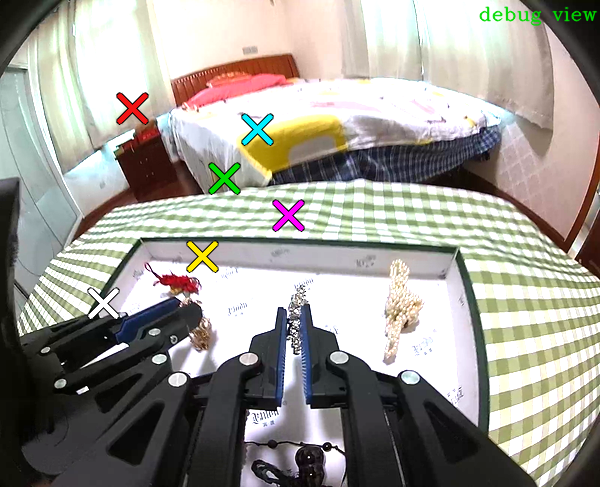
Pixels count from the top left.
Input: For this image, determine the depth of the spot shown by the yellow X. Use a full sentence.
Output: The spot shown by the yellow X is at a depth of 22.7 centimetres.
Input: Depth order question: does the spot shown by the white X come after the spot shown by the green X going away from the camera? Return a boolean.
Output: False
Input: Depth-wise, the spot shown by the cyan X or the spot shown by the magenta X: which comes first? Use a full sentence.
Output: Of the two, the spot shown by the cyan X and the spot shown by the magenta X, the one nearest the camera is the spot shown by the magenta X.
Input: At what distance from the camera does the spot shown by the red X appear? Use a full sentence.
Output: The z-distance from the camera to the spot shown by the red X is 143.4 centimetres.
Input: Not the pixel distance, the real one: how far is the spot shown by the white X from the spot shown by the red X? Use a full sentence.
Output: In the real scene, the spot shown by the white X and the spot shown by the red X are separated by 233.4 centimetres, point to point.
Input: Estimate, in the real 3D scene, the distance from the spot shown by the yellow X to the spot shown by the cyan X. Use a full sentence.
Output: distance from the spot shown by the yellow X to the spot shown by the cyan X is roughly 27.8 centimetres
